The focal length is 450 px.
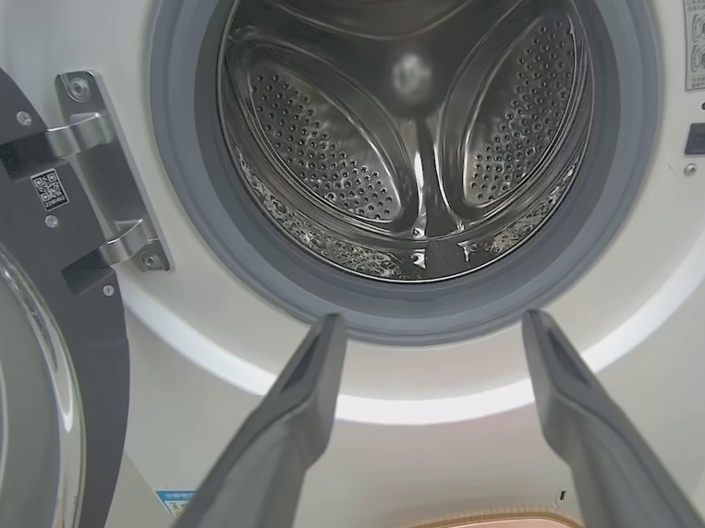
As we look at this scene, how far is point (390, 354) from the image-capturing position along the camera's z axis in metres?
0.369

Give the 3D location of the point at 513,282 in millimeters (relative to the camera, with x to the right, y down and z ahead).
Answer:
(126, 14, 338)

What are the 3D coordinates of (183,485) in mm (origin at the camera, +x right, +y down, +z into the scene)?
(-166, 220, 470)

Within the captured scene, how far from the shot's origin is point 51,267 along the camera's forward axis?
27.6cm

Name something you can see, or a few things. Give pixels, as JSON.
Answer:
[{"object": "dimpled steel drum", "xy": [315, 136]}]

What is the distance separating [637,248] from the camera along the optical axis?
0.953ft

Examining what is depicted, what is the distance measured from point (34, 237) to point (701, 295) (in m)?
0.435

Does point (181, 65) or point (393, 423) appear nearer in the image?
point (181, 65)

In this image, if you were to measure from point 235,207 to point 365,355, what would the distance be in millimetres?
153

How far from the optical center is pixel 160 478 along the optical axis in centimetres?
46.9

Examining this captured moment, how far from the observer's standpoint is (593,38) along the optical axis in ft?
0.815

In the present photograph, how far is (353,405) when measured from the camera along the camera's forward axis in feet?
1.308

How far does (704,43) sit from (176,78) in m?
0.308

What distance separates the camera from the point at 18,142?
0.861 ft

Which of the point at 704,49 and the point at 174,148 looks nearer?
the point at 704,49

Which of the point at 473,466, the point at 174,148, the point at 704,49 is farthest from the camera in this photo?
the point at 473,466

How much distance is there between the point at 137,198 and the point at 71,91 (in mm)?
72

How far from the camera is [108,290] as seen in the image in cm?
31.5
